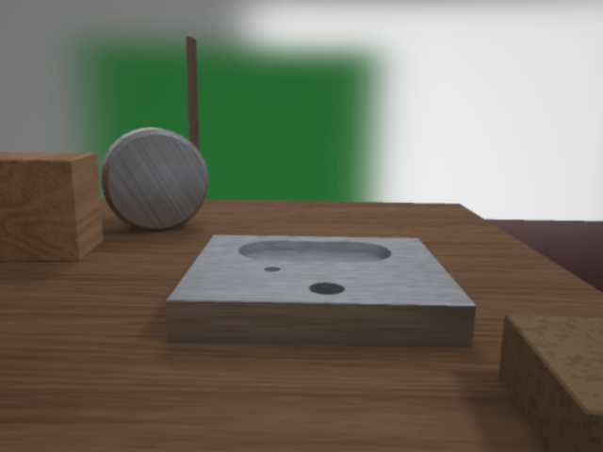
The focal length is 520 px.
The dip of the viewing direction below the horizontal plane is 13°.
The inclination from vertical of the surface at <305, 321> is 0°.
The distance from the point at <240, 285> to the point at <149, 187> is 0.21 m.
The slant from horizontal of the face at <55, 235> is 90°.
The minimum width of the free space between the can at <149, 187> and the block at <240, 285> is 0.10 m.
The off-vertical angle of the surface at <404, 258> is 90°.
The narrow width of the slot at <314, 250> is 0.05 m.
